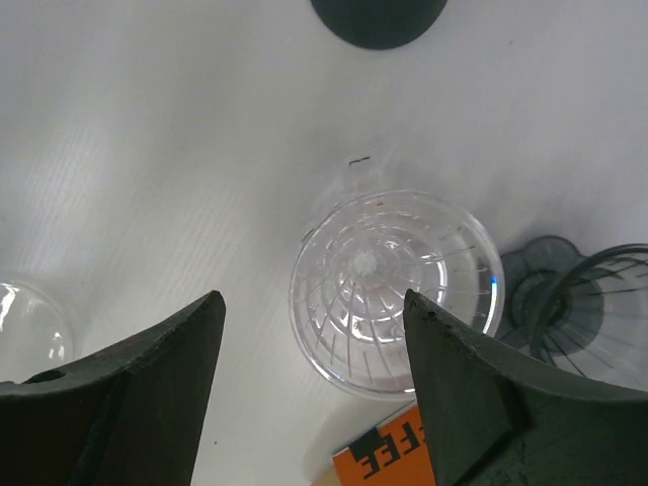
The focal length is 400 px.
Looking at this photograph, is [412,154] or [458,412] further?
[412,154]

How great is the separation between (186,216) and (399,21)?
0.174 meters

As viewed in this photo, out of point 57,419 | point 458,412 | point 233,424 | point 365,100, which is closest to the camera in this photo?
point 57,419

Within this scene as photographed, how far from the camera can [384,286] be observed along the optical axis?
0.273 m

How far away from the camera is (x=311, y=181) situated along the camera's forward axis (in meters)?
0.257

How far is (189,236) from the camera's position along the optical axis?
25.5cm

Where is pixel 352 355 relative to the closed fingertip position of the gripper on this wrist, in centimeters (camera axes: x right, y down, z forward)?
(2.4, 5.7, 13.0)

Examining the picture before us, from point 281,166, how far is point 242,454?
205 millimetres

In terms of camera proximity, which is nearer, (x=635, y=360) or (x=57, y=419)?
(x=57, y=419)

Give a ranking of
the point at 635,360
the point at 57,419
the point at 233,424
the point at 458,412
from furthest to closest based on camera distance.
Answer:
1. the point at 635,360
2. the point at 233,424
3. the point at 458,412
4. the point at 57,419

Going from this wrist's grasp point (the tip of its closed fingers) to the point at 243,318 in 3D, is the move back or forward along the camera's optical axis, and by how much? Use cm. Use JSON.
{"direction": "forward", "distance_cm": 11.8}

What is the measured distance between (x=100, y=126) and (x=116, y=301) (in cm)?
11.0

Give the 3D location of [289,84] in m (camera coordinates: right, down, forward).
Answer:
(-0.022, -0.101, 0.246)

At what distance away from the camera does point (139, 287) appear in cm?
25.7

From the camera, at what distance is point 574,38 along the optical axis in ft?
0.846

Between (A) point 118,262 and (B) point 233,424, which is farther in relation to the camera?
(B) point 233,424

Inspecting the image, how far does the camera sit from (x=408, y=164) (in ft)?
0.856

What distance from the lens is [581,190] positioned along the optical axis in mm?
275

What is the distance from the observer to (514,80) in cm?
25.8

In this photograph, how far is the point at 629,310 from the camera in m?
0.292

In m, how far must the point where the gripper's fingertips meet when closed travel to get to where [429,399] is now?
0.054

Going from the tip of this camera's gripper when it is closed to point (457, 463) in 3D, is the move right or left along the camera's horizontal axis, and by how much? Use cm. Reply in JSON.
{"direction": "right", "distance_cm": 3.5}

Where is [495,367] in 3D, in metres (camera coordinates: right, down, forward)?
(0.035, 0.025, 0.081)

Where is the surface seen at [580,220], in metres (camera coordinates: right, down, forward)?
(0.182, -0.019, 0.279)

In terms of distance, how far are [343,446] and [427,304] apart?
8.08 inches

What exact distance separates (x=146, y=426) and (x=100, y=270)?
204 mm

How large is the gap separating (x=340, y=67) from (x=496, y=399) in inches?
8.85
